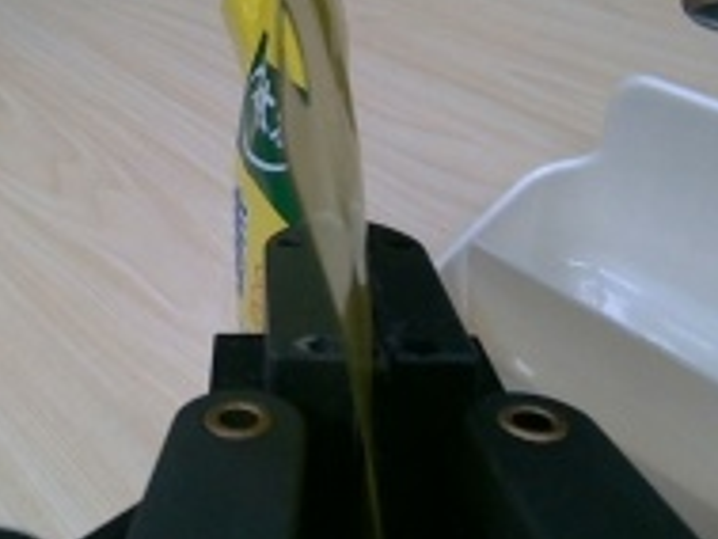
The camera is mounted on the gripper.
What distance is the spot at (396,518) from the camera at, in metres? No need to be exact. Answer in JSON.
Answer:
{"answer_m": 0.08}
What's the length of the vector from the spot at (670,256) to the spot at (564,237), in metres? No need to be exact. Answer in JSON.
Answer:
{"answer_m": 0.04}
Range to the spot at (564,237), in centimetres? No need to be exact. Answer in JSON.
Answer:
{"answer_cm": 31}
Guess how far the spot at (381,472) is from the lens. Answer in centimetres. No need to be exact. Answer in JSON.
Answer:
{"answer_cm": 8}
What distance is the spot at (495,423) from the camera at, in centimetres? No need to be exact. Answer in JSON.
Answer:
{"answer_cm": 7}
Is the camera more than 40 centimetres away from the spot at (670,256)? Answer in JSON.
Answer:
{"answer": false}
